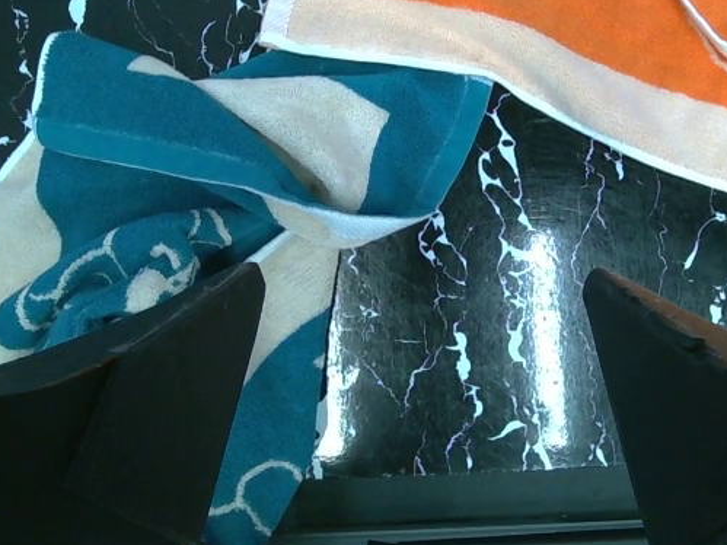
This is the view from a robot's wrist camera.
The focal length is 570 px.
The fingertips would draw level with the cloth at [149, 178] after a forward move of 5 inches.
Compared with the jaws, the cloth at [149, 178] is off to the left.
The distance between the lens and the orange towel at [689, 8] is 13 inches.
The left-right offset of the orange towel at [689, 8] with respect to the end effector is 6 inches right.
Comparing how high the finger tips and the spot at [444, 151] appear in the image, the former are lower.
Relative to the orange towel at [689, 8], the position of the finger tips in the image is lower.
